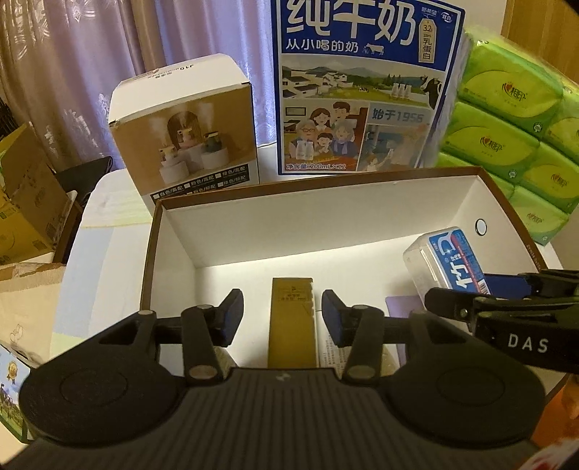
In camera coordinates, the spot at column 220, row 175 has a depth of 273mm.
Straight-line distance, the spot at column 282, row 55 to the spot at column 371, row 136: 162mm.
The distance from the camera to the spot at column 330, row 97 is 294mm.
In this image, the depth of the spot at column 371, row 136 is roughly 338mm.
